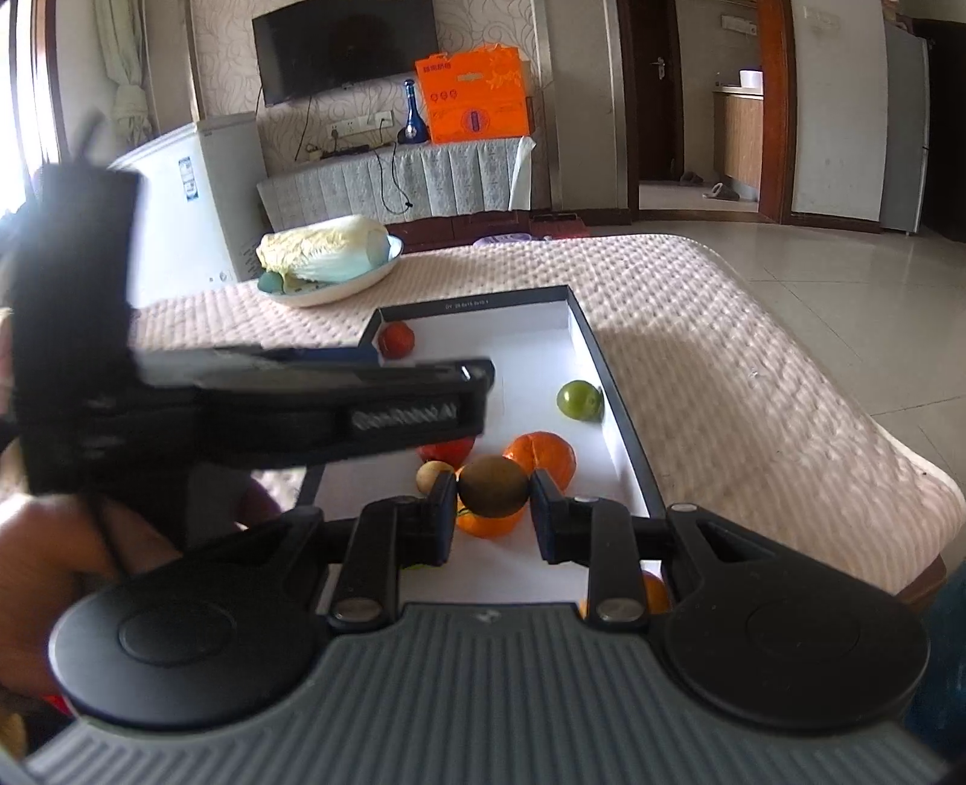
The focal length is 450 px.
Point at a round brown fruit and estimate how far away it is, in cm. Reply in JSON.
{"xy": [494, 486], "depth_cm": 13.5}
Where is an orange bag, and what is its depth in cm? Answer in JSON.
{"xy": [474, 93], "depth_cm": 148.9}
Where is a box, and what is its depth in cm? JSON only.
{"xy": [538, 339], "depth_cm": 38.3}
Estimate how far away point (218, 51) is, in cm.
160.3
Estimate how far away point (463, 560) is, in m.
0.21
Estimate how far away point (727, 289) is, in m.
0.43
